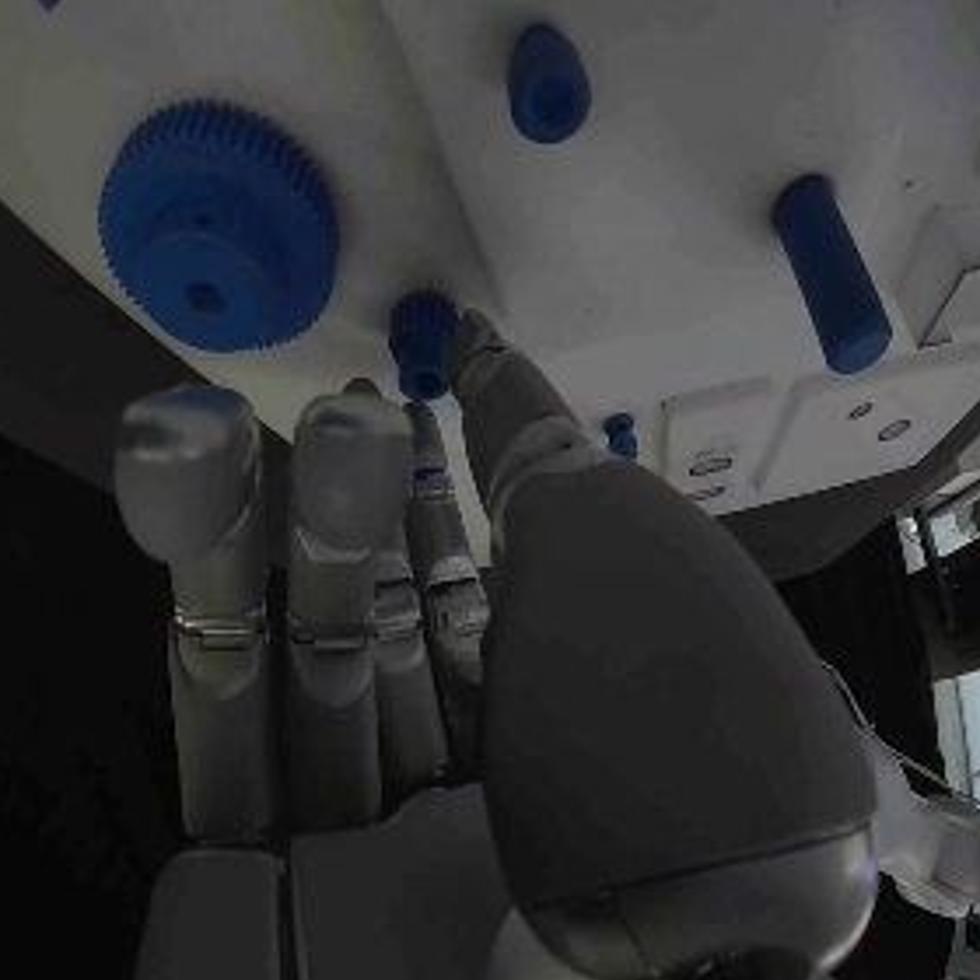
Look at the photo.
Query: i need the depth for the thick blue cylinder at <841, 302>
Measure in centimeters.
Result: roughly 8.5cm
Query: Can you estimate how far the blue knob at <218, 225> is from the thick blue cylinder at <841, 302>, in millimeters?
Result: roughly 133mm
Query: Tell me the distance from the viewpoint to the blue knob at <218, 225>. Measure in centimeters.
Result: roughly 8.0cm
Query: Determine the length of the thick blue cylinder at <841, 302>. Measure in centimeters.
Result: roughly 4.0cm
